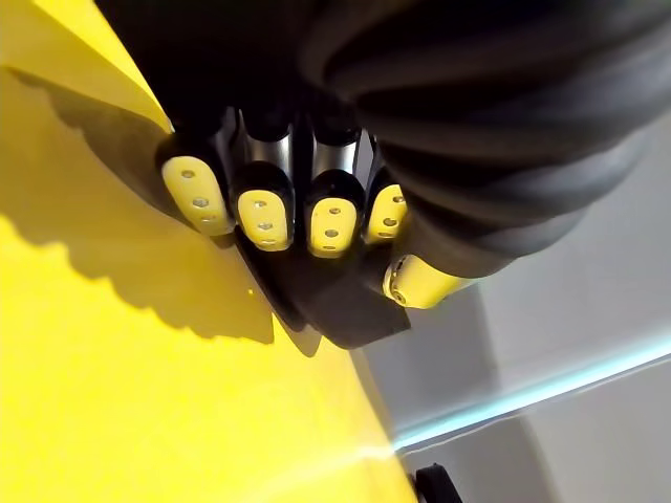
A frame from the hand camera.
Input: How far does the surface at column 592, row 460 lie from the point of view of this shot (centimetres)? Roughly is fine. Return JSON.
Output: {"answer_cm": 82}
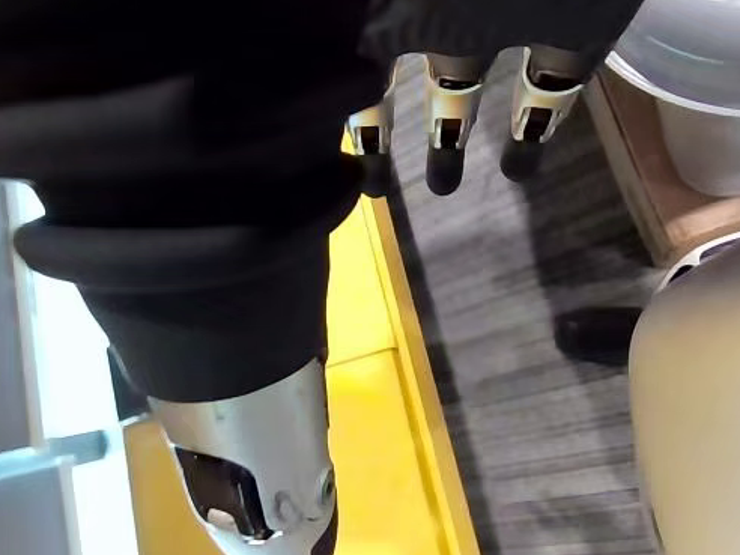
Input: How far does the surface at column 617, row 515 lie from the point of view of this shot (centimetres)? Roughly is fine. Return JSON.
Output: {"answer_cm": 52}
